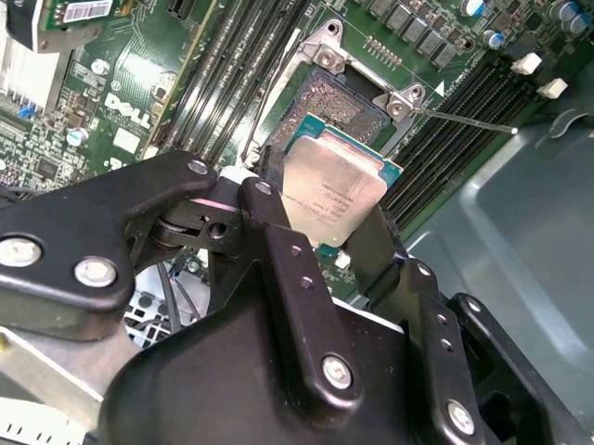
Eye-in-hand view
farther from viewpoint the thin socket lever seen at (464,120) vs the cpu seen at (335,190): thin socket lever
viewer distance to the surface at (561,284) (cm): 14.8
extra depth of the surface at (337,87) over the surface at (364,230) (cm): 4.3
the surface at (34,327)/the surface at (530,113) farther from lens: surface at (530,113)
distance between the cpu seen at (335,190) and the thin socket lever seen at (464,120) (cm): 10.1
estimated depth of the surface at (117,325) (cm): 6.3
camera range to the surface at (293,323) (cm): 6.6
